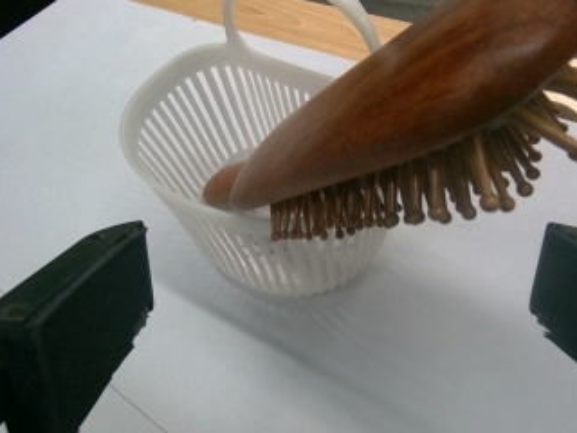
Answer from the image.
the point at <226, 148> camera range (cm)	26.9
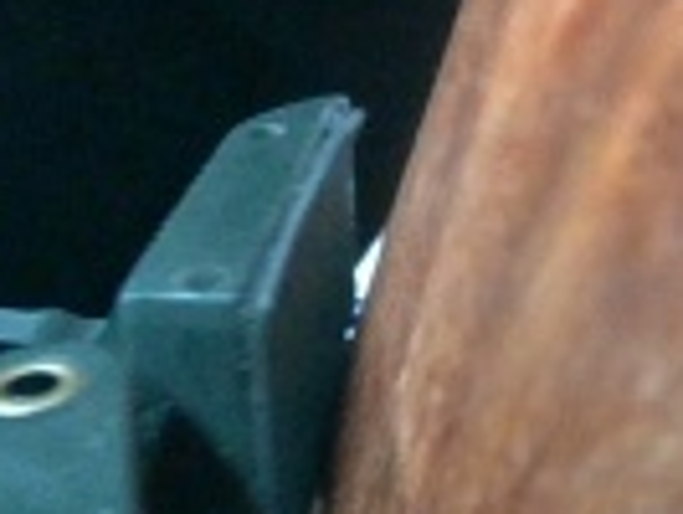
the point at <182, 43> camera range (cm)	121.7
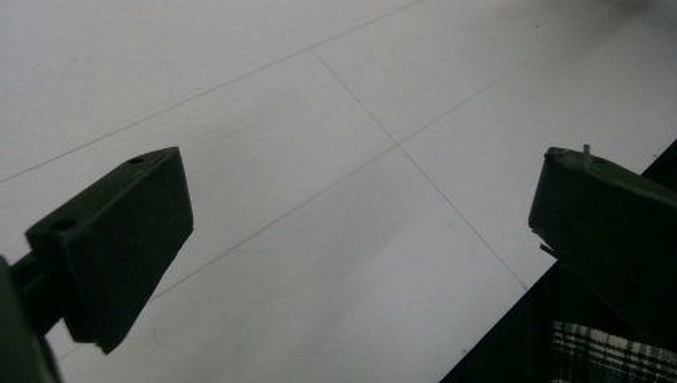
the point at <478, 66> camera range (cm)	25.2
